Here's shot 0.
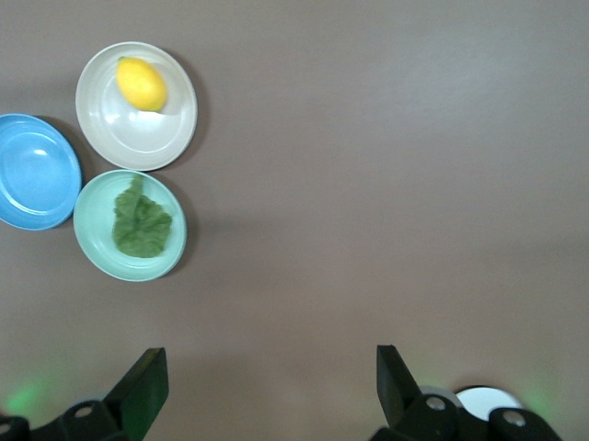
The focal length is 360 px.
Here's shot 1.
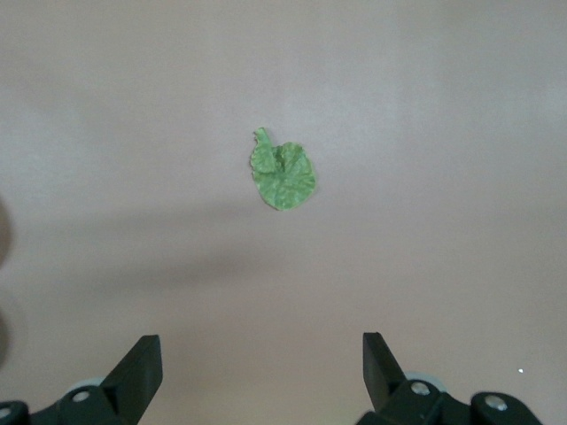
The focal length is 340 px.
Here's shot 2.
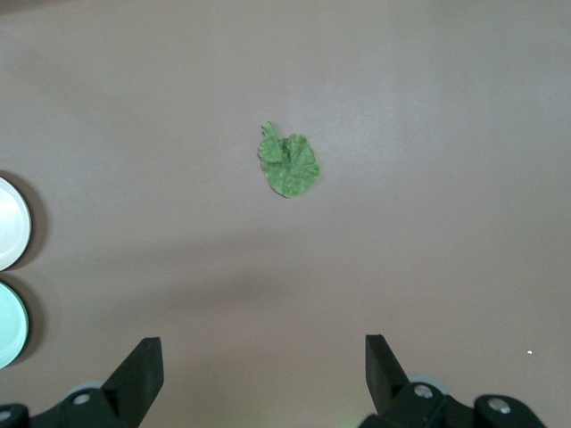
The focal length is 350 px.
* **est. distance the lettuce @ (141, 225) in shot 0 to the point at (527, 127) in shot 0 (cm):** 64
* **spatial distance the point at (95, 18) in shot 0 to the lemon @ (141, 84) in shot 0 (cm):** 16
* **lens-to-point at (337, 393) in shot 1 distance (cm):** 67
